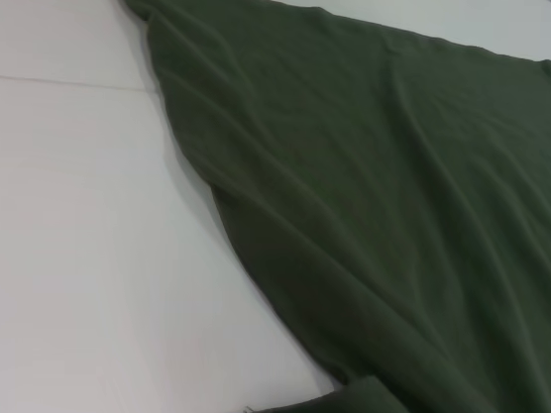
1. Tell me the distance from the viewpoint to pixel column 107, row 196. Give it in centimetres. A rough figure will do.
29
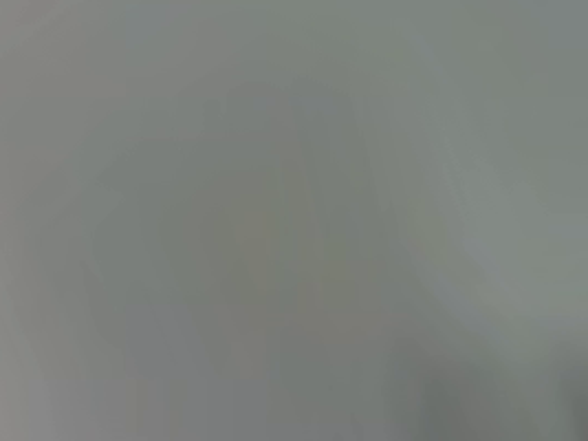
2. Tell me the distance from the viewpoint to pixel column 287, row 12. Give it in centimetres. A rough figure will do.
32
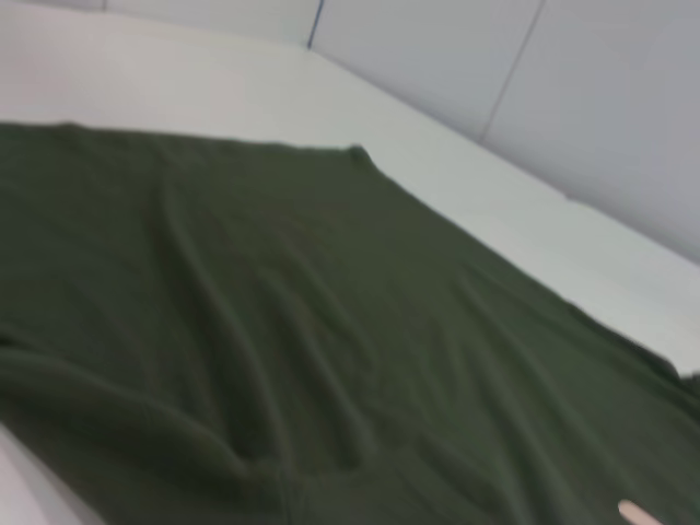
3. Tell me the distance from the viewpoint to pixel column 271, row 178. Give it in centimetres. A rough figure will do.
60
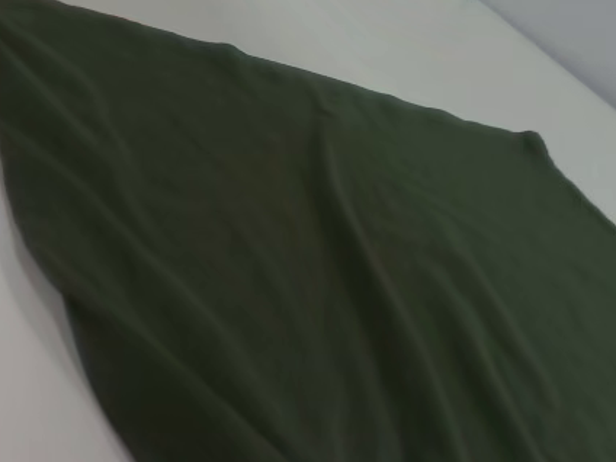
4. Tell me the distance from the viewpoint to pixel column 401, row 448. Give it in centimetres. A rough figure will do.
35
